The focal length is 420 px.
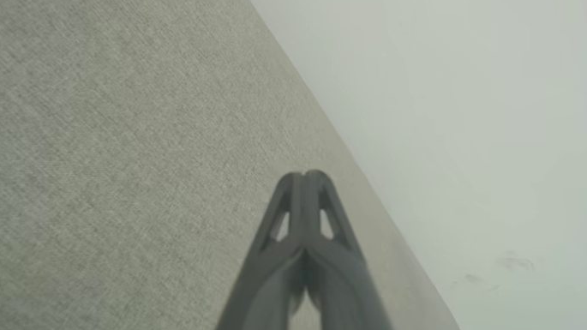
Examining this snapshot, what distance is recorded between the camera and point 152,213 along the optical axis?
210 millimetres

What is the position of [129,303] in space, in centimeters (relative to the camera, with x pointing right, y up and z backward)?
(-7.0, -5.9, -18.6)

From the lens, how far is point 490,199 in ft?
2.520

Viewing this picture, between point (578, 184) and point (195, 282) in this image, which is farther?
point (578, 184)

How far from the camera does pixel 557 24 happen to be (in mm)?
562

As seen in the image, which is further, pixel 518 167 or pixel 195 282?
pixel 518 167

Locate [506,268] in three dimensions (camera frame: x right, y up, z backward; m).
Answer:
(0.459, -0.223, -0.877)

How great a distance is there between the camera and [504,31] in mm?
579

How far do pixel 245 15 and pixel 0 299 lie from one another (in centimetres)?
30.8

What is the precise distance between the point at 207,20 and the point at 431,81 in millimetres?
430

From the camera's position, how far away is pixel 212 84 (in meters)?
0.291

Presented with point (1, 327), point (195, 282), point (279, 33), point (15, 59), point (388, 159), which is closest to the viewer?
point (1, 327)

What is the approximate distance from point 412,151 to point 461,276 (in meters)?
0.366

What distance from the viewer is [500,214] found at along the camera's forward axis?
0.788 metres

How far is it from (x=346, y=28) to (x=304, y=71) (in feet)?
0.316

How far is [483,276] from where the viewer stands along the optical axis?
902 millimetres

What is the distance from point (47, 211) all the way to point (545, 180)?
781 mm

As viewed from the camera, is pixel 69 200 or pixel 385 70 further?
pixel 385 70

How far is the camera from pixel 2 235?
15.5 centimetres

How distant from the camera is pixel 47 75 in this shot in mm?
188

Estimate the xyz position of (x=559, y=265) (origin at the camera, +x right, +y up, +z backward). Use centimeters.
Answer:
(56.0, -21.2, -84.8)

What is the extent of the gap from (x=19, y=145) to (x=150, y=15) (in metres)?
0.127

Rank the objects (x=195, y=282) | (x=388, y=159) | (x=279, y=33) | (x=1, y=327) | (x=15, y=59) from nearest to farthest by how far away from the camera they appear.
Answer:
(x=1, y=327), (x=15, y=59), (x=195, y=282), (x=279, y=33), (x=388, y=159)
